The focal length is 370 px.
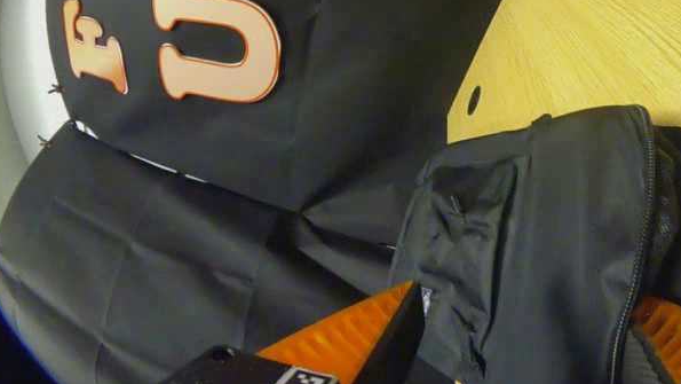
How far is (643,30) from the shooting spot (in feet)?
0.575

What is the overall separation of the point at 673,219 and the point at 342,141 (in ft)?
2.880

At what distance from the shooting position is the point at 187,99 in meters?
0.907

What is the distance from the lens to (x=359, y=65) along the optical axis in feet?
2.446

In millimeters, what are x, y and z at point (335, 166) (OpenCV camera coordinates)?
(-13, -79, 1046)

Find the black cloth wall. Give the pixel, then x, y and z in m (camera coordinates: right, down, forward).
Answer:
[337,6], at (-0.035, -0.392, 0.628)

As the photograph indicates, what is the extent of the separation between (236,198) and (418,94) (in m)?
0.713

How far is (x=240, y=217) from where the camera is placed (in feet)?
3.708

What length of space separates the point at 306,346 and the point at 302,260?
36.21 inches

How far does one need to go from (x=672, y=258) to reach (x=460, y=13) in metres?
0.665

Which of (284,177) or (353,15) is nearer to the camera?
(353,15)

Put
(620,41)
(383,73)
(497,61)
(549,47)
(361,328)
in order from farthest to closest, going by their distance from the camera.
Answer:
(383,73) → (497,61) → (549,47) → (620,41) → (361,328)

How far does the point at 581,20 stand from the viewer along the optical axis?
0.269 m

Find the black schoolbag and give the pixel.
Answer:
(554, 258)

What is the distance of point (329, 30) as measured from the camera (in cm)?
68.0

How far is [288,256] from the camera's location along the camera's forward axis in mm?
1019

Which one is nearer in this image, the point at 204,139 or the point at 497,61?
the point at 497,61

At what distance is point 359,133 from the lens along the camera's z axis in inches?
36.34

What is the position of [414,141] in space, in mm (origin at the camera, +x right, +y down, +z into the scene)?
(192, -148, 926)
